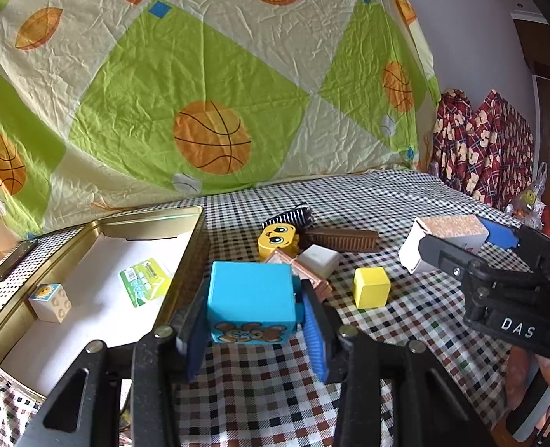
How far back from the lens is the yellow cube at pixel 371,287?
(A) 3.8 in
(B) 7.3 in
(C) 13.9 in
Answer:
(B) 7.3 in
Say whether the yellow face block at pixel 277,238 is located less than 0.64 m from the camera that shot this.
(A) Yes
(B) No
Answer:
(A) Yes
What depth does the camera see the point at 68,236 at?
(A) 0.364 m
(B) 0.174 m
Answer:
(A) 0.364 m
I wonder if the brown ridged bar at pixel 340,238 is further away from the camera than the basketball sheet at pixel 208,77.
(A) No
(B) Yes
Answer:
(A) No
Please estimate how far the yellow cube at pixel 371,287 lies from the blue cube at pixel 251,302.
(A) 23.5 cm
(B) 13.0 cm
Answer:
(B) 13.0 cm
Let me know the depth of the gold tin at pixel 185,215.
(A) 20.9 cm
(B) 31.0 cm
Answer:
(B) 31.0 cm
